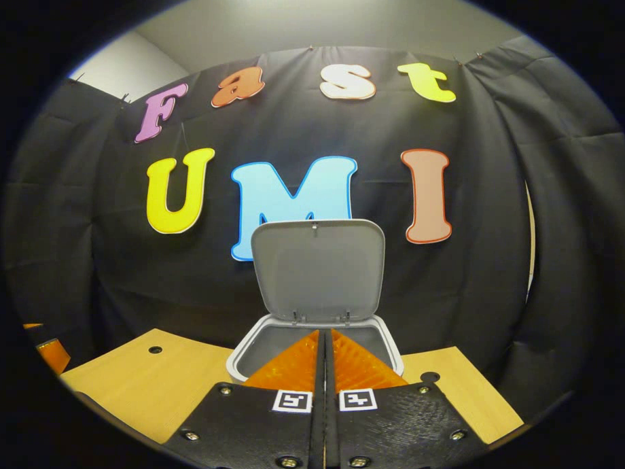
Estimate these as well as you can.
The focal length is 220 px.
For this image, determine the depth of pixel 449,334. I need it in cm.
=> 53.1 centimeters
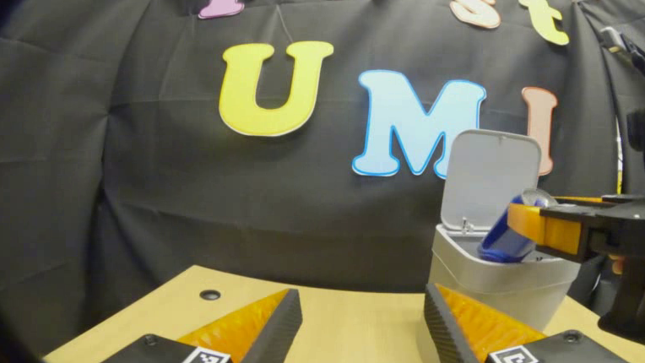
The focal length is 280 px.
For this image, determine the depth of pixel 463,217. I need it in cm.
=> 47.6 centimeters
